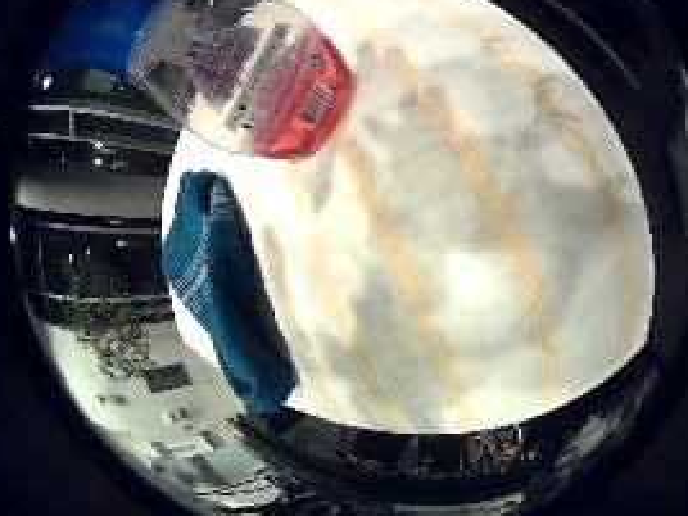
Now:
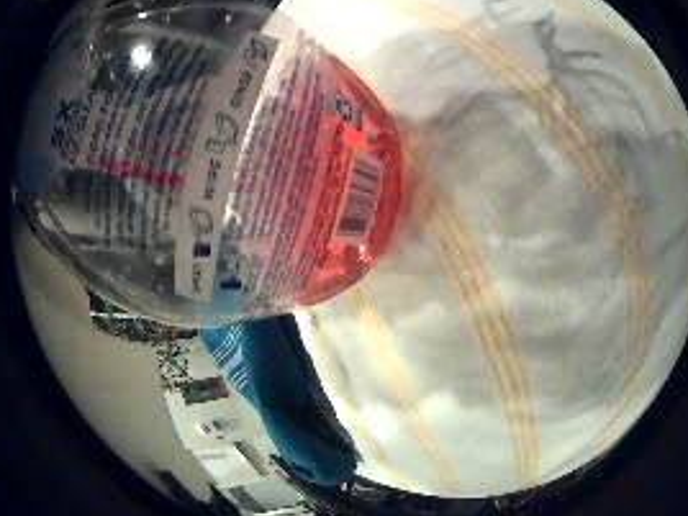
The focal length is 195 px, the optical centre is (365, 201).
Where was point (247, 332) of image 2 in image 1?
[212, 231]
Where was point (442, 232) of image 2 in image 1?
[341, 135]
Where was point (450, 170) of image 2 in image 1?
[348, 105]
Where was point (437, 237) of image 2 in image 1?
[339, 139]
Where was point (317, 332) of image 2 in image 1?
[265, 232]
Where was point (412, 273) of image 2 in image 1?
[325, 162]
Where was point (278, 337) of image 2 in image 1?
[235, 239]
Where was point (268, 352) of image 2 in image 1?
[226, 247]
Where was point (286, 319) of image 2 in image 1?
[243, 230]
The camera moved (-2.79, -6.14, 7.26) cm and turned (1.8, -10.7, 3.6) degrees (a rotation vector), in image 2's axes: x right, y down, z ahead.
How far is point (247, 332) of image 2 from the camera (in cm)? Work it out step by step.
Match in image 1: (212, 231)
Lens distortion: too large to triangulate
Depth by eye: about 12.7 cm
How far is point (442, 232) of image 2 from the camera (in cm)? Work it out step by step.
Match in image 1: (341, 135)
Lens distortion: small
Corrected for the turn = (341, 135) rotated by (-1.8, 10.7, -3.6) degrees = (374, 143)
Shift in y = 143 - 232 = -89 px
Pixels from centre = 143 - 201 = -58 px
Depth = (focal length * move down - pixels from centre * move ahead) / shift = (195 * (-6.14) - (-58) * 7.26) / (-89) = (-1197.3 - (-421.08)) / (-89) = -776.22 / (-89) = 8.7 cm
